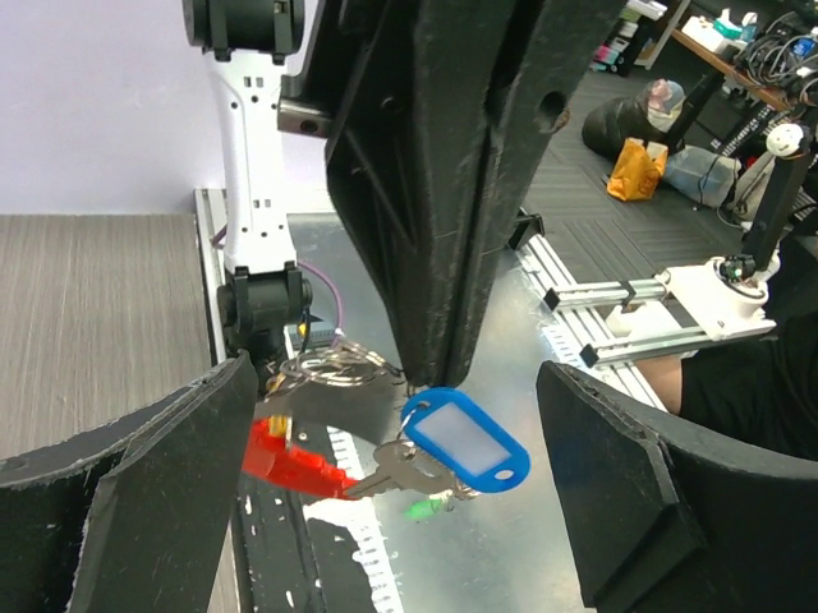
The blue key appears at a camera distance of 145 mm.
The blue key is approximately 21 mm in width.
